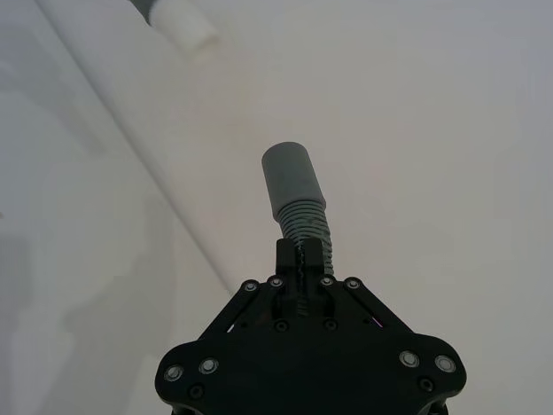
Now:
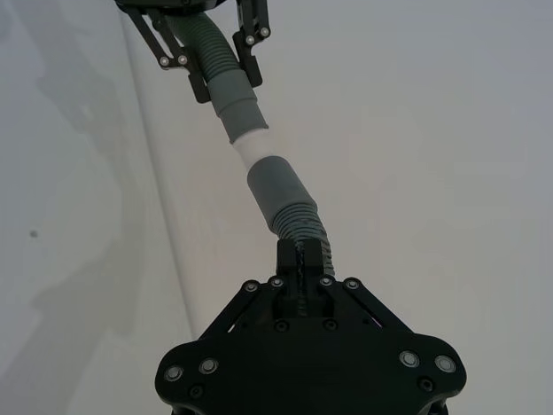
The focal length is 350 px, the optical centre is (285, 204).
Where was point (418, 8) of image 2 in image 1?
out of view
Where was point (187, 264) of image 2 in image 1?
[197, 221]
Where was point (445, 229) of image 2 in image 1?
[454, 91]
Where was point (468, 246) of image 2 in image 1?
[484, 101]
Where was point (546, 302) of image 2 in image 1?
out of view
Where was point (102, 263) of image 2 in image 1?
[105, 248]
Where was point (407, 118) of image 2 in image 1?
out of view
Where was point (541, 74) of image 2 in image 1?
out of view
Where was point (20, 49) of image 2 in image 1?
out of view
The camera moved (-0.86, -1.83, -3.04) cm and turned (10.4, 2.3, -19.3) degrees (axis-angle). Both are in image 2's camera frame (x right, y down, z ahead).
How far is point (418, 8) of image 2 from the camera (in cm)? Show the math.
Same point in image 1: out of view, so can't triangulate
Depth by eye ≈ 44.2 cm
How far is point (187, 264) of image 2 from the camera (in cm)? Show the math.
Same point in image 1: (197, 221)
Lens distortion: small
Corrected for the turn = (197, 221) rotated by (-10.4, -2.3, 19.3) degrees = (169, 252)
Shift in x = 169 - 187 = -18 px
Pixels from centre = 169 - 285 = -116 px
Depth = (focal length * move right - pixels from centre * move ahead) / shift = (350 * (-0.86) - (-116) * (-3.04)) / (-18) = (-301 - 352.64) / (-18) = -653.64 / (-18) = 36.3 cm
